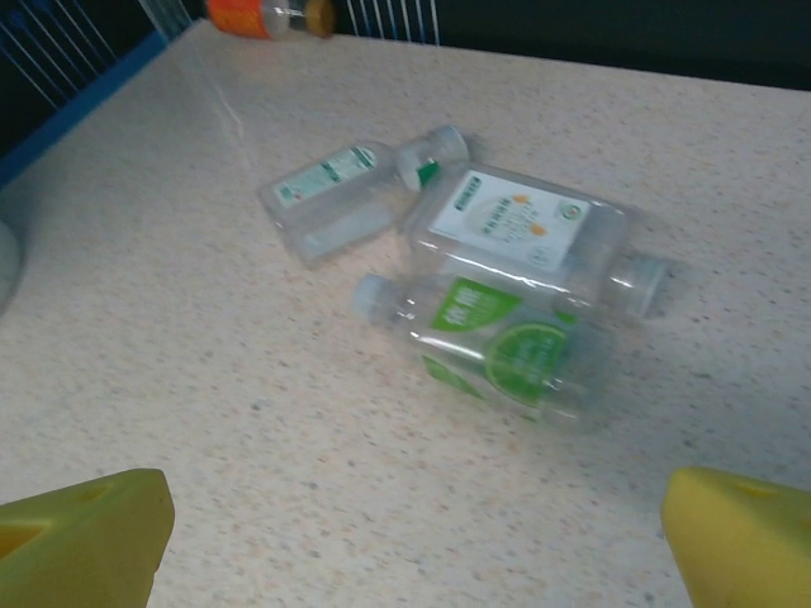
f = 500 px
### how far is the white label @ (x=499, y=215) in front of gripper along the direction its pointing
Use cm.
around 24.8 cm

### Sideways move to line up with the white label @ (x=499, y=215), please. Use cm.
5.8 cm right

### How far does the TCP still need to travel forward to reach the level of the green label @ (x=474, y=304) (cm)?
around 18.8 cm

### find the forward offset of the white cap @ (x=368, y=300) from the fingertips along the gripper's pointing direction
Use cm.
around 21.9 cm

### What's the sideways correction so the jaws line up with the green-edged label @ (x=437, y=370) (cm)?
1.6 cm right

### how far do I still have to push forward to be even with the green-edged label @ (x=437, y=370)
Use cm.
around 17.7 cm

### How far are the gripper fingertips from the lime label @ (x=522, y=355) (cm)?
around 17.7 cm

